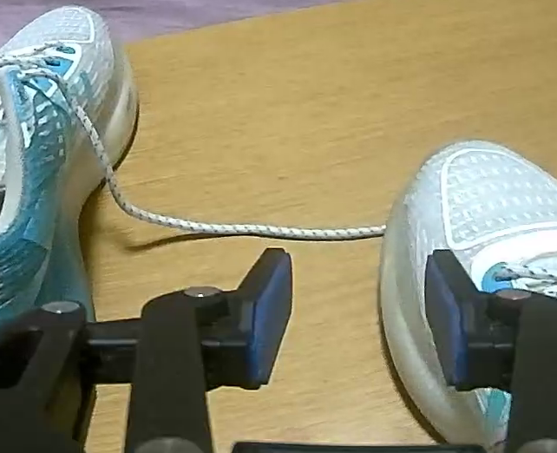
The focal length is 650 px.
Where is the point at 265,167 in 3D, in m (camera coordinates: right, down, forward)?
(-0.007, -0.031, 0.349)

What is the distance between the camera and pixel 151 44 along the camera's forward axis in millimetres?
437

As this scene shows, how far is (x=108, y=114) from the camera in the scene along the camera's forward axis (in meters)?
0.343

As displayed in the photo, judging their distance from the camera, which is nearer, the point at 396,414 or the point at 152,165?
the point at 396,414

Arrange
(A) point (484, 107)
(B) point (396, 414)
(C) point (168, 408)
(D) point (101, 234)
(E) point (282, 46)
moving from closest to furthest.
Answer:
(C) point (168, 408), (B) point (396, 414), (D) point (101, 234), (A) point (484, 107), (E) point (282, 46)

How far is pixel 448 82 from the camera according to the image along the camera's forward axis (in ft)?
1.258

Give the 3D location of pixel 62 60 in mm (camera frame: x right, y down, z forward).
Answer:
(-111, -80, 309)

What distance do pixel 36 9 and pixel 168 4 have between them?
0.107 m

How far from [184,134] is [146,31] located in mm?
154

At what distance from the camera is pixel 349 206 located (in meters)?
0.326

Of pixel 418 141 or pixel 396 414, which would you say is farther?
pixel 418 141

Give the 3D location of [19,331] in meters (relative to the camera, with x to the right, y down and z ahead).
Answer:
(-0.041, 0.017, 0.095)

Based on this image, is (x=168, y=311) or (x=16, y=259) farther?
(x=16, y=259)

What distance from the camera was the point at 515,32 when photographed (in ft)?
1.358

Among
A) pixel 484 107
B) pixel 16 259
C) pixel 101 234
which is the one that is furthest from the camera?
pixel 484 107

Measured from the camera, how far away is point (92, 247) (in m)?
0.322

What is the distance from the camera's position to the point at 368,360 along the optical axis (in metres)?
0.269

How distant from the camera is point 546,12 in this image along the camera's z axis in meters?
0.428

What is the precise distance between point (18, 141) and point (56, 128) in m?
0.028

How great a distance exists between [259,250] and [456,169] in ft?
0.344

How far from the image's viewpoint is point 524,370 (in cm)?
8.1

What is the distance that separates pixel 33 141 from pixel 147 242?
9.6 cm

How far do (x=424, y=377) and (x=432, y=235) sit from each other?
0.054 m
